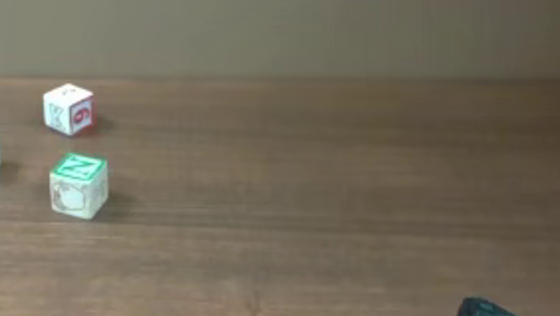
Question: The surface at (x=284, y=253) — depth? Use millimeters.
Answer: 416 millimeters, roughly.

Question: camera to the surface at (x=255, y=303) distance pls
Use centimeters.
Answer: The camera is 37.4 centimeters from the surface at (x=255, y=303).

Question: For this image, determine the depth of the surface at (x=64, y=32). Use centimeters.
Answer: About 58.6 centimeters from the camera.

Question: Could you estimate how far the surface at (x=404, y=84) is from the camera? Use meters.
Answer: It's roughly 0.664 meters from the lens.

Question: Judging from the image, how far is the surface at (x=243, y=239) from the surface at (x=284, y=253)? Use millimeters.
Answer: ~27 millimeters

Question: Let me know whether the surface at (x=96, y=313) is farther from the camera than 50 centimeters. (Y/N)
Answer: N

